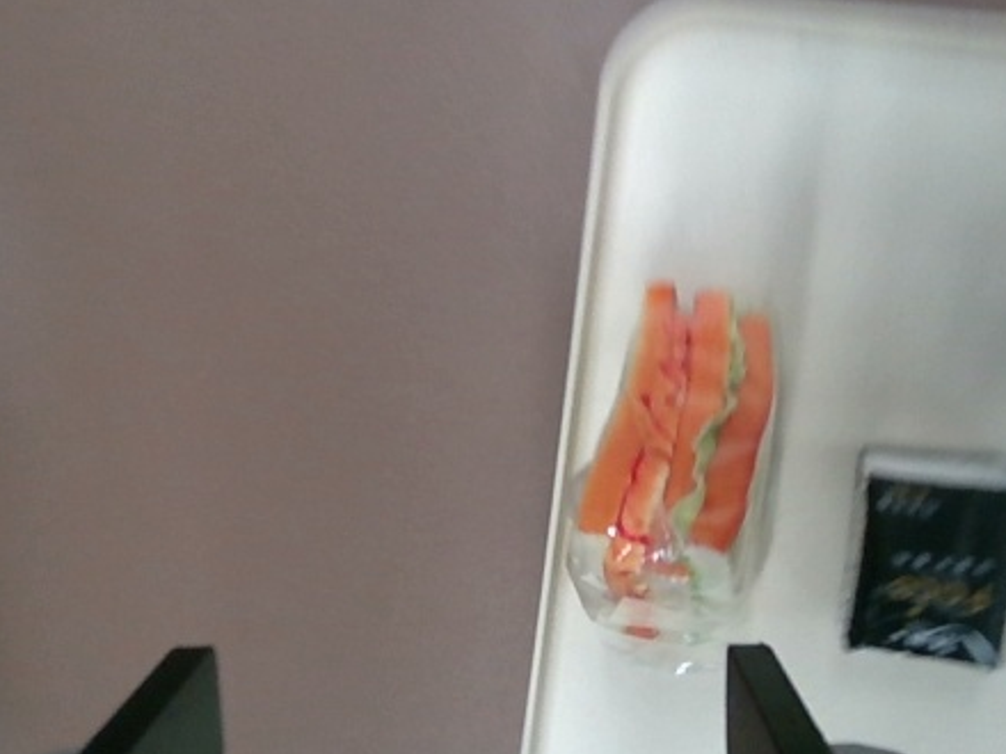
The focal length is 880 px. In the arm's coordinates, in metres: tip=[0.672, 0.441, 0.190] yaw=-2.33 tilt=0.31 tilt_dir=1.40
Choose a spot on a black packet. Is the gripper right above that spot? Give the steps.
Black packet: pixel (945, 512)
Where the gripper would land: (632, 364)
Error right in the image ≈ 0.107 m
Error up in the image ≈ -0.045 m
Image right, in the arm's axes = (cos(yaw), sin(yaw)) = (cos(-2.33), sin(-2.33)) = (-0.688, -0.725)
Image up, in the arm's axes = (-sin(yaw), cos(yaw)) = (0.725, -0.688)
Move = error right * image right + error up * image up = 0.107 * (-0.688, -0.725) + (-0.045) * (0.725, -0.688) = (-0.106, -0.047) m
Goal = tip + move = (0.672, 0.441) + (-0.106, -0.047) = (0.566, 0.394) m
Length of the move = sqrt((-0.106)^2 + (-0.047)^2) = 0.116 m
Lined up (within 0.02 m)? 0.116 >= 0.02, so no
